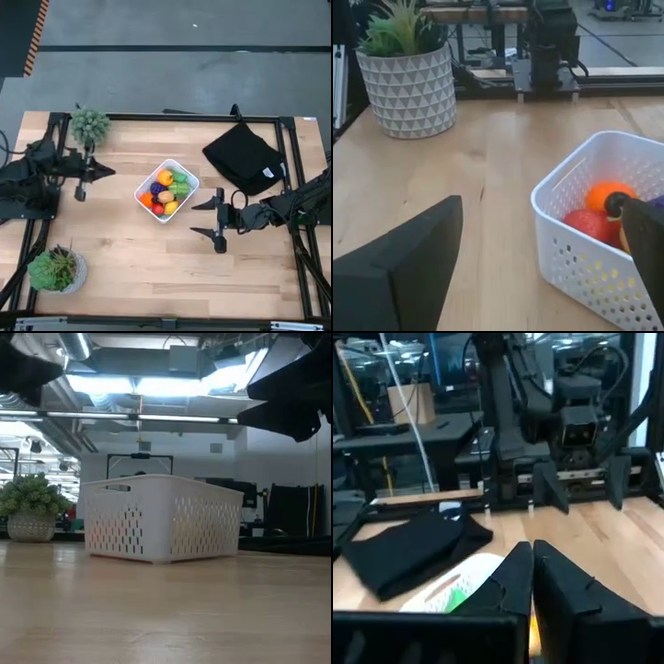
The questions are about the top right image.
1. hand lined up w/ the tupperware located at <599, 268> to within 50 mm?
no
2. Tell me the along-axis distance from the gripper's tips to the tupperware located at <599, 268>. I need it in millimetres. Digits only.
67
